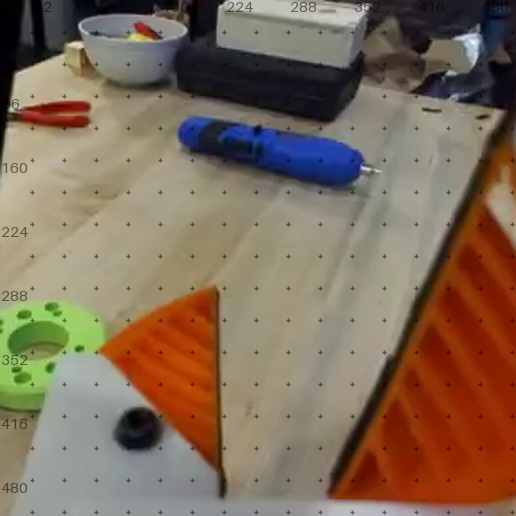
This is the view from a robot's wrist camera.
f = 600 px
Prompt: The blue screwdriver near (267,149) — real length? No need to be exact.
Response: 21 centimeters.

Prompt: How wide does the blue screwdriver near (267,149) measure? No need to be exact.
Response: 4 centimeters.

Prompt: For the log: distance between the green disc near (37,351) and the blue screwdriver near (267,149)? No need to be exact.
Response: 35 centimeters.

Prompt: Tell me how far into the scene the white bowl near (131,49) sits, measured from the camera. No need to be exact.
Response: 80 centimeters.

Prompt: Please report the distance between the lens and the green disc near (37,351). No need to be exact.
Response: 40 centimeters.

